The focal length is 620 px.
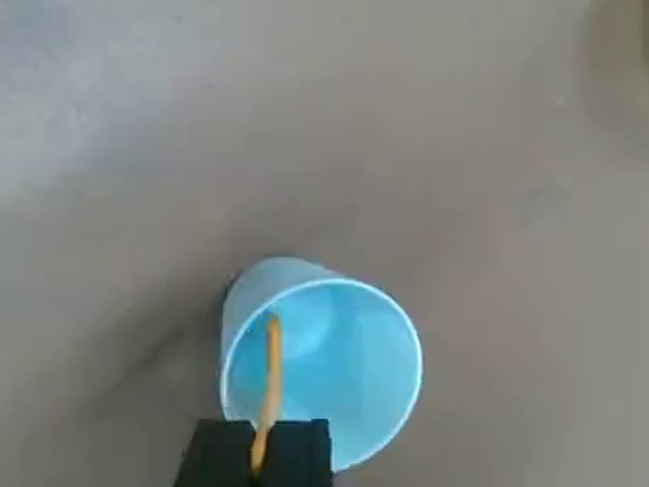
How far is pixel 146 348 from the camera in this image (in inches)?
11.07

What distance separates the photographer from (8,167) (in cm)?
25.2

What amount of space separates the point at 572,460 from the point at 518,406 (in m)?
0.06

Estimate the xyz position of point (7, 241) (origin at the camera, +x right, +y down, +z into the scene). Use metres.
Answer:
(-0.135, -0.001, 0.256)

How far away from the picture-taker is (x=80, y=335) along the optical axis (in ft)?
0.89

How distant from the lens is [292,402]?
0.27m

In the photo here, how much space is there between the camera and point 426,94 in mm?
306

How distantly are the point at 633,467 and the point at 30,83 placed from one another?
0.40 m

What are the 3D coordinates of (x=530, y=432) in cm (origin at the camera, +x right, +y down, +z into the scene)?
(12.0, 11.0, 35.7)

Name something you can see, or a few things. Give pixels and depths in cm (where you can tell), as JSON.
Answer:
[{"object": "blue IKEA cup", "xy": [321, 357], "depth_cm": 29.4}, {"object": "gray cup brush", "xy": [273, 381]}]

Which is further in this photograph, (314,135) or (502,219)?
(502,219)

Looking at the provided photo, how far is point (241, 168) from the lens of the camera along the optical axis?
283 mm

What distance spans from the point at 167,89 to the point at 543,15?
0.19 m

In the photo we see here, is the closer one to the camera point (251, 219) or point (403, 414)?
point (403, 414)

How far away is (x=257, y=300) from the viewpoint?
0.23 metres

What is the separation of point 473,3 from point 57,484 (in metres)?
0.30

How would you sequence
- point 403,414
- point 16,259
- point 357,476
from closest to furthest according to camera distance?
point 403,414 → point 16,259 → point 357,476

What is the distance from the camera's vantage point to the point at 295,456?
12.4 cm
